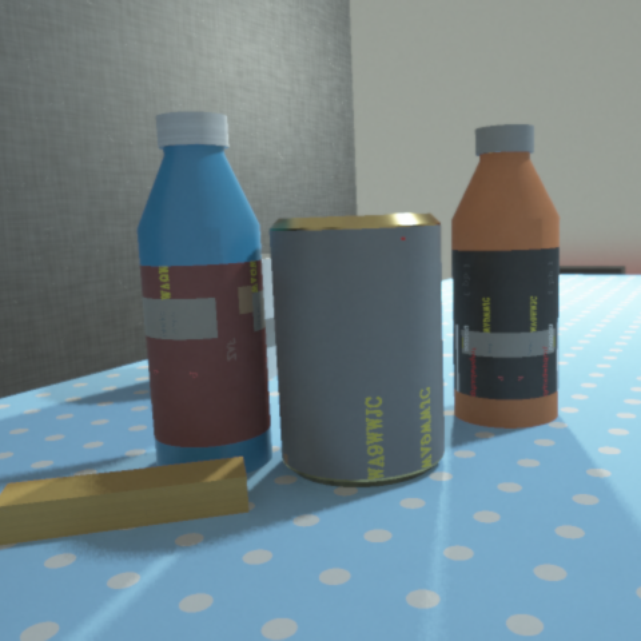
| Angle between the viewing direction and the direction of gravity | 82° |
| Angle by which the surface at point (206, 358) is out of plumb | 0° |
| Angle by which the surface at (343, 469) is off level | 90° |
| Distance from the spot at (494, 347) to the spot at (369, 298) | 4.1 inches |
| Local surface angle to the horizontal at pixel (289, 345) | 90° |
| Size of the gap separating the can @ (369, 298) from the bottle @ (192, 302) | 0.2 inches |
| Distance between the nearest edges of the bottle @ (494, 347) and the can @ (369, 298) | 1.4 inches |
